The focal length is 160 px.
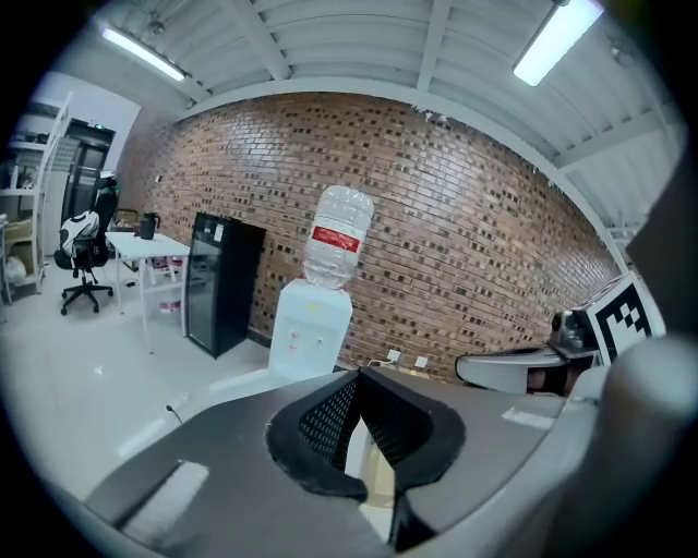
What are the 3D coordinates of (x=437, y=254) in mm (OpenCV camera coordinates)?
(600, -185, 1056)

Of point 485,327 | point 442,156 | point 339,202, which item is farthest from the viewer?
point 485,327

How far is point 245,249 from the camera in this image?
3.334 ft

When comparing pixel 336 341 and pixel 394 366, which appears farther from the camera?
pixel 394 366

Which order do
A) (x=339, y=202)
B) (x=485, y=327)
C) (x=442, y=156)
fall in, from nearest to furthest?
(x=339, y=202)
(x=442, y=156)
(x=485, y=327)

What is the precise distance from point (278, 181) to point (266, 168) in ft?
0.634

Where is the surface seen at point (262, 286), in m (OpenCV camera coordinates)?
(-0.730, 0.041, 1.256)

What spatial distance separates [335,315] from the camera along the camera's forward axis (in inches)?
24.43

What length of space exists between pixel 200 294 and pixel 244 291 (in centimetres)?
32.8

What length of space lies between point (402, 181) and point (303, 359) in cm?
122.9

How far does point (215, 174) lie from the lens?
1.179 meters

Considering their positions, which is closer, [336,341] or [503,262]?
[336,341]

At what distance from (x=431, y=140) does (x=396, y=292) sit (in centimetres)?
118.0

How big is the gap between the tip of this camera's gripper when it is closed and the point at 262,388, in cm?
86.4

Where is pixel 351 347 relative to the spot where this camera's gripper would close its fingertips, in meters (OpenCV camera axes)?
(-0.004, 0.465, 1.125)

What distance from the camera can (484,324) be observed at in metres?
1.080

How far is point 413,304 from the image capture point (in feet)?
3.700

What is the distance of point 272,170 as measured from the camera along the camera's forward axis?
1.109 meters

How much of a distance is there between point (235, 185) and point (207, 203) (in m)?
0.395

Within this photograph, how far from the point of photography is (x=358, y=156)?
101.6cm

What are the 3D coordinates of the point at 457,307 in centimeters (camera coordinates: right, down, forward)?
(78.8, 19.9, 109.1)

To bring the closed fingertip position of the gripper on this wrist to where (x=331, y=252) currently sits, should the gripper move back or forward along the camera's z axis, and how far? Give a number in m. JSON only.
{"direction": "forward", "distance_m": 0.505}

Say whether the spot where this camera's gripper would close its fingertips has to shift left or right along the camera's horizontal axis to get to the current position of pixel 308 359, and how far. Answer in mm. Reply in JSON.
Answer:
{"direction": "left", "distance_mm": 199}

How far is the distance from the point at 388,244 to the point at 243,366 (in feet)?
4.536

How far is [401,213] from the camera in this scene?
1.045m

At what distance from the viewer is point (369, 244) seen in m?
1.105

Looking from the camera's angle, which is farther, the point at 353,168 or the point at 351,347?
the point at 351,347
